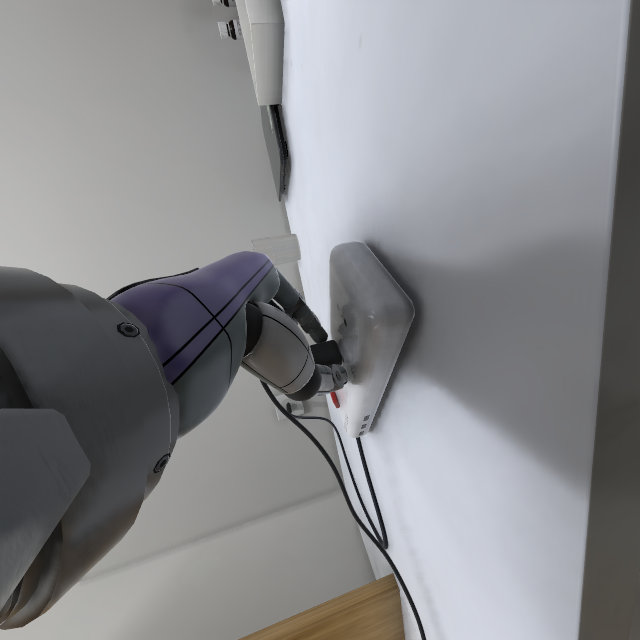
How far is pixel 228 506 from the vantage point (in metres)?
0.745

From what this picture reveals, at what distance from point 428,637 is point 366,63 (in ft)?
1.593

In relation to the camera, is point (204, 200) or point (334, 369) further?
point (204, 200)

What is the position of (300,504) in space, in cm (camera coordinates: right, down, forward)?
(-6.9, 65.0, 79.1)

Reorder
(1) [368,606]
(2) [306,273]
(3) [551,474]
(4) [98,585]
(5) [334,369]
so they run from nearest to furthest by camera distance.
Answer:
1. (3) [551,474]
2. (5) [334,369]
3. (1) [368,606]
4. (2) [306,273]
5. (4) [98,585]

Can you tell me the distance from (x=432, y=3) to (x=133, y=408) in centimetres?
13.9

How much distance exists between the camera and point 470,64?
65 mm

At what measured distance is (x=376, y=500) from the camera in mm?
323

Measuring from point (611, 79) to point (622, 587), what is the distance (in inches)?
5.59

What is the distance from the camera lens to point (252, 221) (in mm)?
605

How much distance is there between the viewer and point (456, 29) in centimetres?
6.6

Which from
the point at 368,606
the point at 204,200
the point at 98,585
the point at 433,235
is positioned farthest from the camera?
the point at 98,585

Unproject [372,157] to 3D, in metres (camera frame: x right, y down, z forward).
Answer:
(0.030, -0.092, 0.127)

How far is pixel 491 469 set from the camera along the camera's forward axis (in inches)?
3.67

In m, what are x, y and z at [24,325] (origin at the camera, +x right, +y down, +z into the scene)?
(-0.043, 0.001, 0.033)

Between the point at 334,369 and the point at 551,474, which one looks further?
the point at 334,369

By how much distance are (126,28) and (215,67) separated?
183 millimetres

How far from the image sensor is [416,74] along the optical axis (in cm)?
8.4

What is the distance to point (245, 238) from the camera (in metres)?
0.609

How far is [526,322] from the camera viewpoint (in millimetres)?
66

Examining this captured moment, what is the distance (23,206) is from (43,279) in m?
0.817

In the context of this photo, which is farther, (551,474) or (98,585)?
(98,585)

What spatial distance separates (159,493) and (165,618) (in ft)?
0.906
